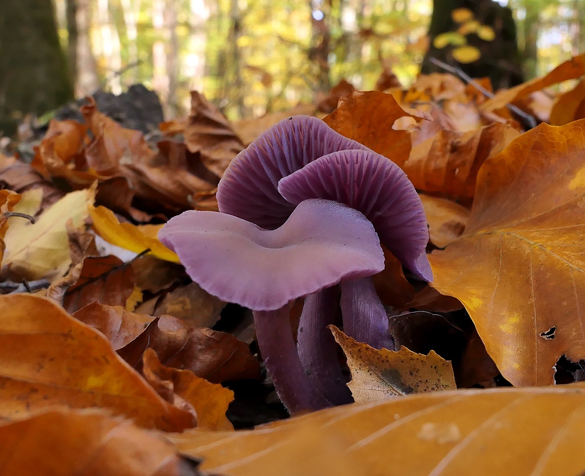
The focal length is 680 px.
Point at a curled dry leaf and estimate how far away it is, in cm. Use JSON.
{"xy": [392, 370], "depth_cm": 13.1}
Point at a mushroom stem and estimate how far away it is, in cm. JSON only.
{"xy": [322, 345], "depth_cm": 14.5}
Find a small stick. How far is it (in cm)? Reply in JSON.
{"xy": [484, 91], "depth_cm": 29.4}
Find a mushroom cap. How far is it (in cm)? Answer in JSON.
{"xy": [274, 252], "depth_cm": 12.3}
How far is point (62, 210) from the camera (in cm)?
19.5
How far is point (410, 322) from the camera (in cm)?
14.7
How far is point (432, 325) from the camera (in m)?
0.148
